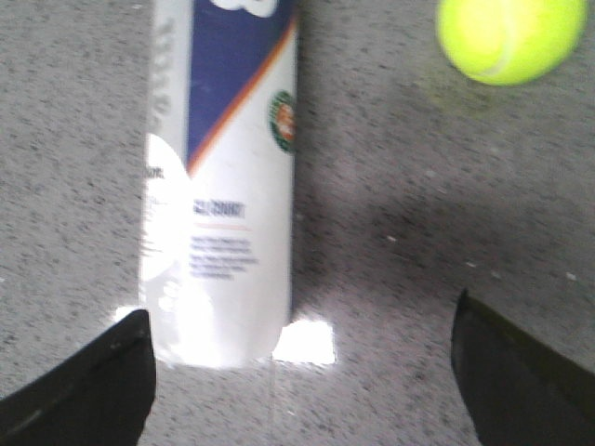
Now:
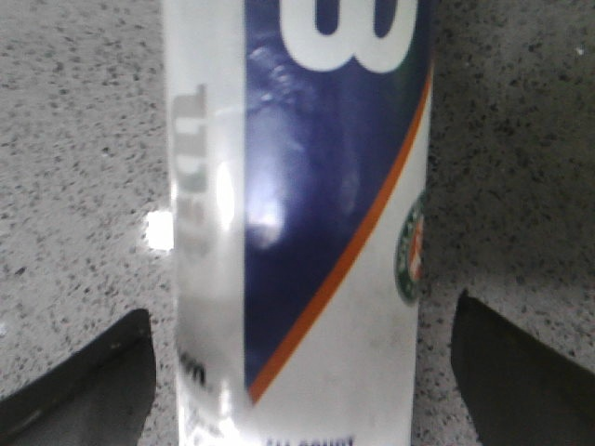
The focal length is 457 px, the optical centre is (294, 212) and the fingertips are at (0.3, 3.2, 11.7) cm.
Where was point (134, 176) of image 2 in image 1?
[126, 121]
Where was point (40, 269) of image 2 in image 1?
[54, 186]
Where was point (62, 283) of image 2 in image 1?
[68, 195]
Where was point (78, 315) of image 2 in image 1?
[75, 218]
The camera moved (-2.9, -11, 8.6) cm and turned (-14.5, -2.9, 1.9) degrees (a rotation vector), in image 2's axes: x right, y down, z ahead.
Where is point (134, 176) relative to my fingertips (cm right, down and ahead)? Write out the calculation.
In image 1: (126, 121)
Lens distortion: small
Without the rotation = (126, 121) rotated by (14.5, 2.9, -1.9) degrees = (134, 0)
Shift in y = 0 - 176 = -176 px
Pixels from centre = 0 - 212 = -212 px
Depth = (focal length · move down - pixels from centre · move ahead) / shift = (457 · (-11) - (-212) · 8.6) / (-176) = (-5027 - (-1823.2)) / (-176) = -3203.8 / (-176) = 18.2 cm
Right of the camera = (x - centre x) · depth / focal length = (134 - 294) · 18.2 / 457 = -6.4 cm
Down from the camera = (y - centre y) · depth / focal length = (176 - 212) · 18.2 / 457 = -1.4 cm
Offset = (right, down, depth) - fingertips = (-6.4, -1.4, 18.2) - (0.3, 3.2, 11.7) = (-6.7, -4.6, 6.5) cm
Between the fingers? no
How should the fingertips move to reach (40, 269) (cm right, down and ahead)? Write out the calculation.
In image 1: (54, 186)
Lens distortion: small
Without the rotation = (54, 186) rotated by (14.5, 2.9, -1.9) degrees = (70, 76)
Shift in y = 76 - 269 = -193 px
Pixels from centre = 76 - 212 = -136 px
Depth = (focal length · move down - pixels from centre · move ahead) / shift = (457 · (-11) - (-136) · 8.6) / (-193) = (-5027 - (-1169.6)) / (-193) = -3857.4 / (-193) = 20.0 cm
Right of the camera = (x - centre x) · depth / focal length = (40 - 294) · 20.0 / 457 = -11.1 cm
Down from the camera = (y - centre y) · depth / focal length = (269 - 212) · 20.0 / 457 = 2.5 cm
Offset = (right, down, depth) - fingertips = (-11.1, 2.5, 20.0) - (0.3, 3.2, 11.7) = (-11.4, -0.7, 8.3) cm
Between the fingers? no
